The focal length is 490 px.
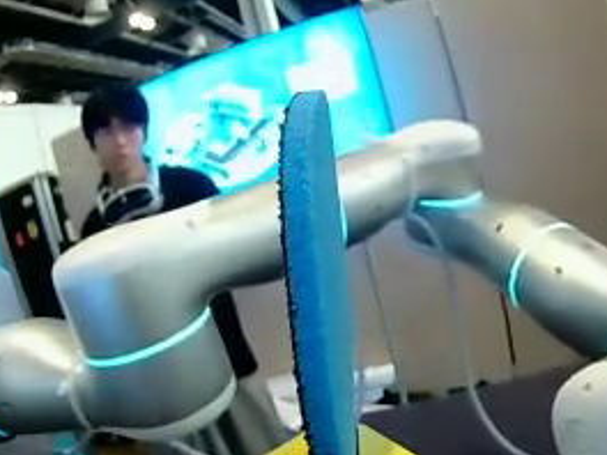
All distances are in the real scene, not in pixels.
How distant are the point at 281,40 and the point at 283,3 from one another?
5.00 meters

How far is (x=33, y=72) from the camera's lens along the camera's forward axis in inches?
198.33

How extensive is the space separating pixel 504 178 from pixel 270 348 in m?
1.25

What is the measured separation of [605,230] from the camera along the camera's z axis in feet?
5.22

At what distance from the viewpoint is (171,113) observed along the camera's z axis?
189.9cm

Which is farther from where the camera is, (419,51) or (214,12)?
(214,12)

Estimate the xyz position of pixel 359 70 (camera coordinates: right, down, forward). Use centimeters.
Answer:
(19.1, -55.4, 163.0)

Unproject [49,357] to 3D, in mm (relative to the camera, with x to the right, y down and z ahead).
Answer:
(-238, 116, 394)

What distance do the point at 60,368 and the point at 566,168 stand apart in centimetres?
178.8

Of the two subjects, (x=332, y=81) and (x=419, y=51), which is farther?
(x=419, y=51)

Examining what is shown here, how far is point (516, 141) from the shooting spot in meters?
1.75

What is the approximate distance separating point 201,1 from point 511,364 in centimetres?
567.0

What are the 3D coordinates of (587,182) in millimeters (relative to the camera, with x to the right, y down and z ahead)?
(1064, -181, 1597)

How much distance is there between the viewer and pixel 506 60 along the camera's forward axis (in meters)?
1.68

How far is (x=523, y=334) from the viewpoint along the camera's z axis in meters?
1.94

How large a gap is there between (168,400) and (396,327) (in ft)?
5.90

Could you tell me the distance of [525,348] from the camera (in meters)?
1.94

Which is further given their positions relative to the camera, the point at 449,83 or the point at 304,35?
the point at 449,83

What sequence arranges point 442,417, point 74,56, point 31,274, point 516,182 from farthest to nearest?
point 74,56 > point 31,274 > point 516,182 > point 442,417

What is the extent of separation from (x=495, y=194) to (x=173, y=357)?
175.4 cm

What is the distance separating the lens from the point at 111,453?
2596mm

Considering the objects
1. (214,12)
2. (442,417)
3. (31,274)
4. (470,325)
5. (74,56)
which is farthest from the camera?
(214,12)

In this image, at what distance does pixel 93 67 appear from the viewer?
17.509 ft
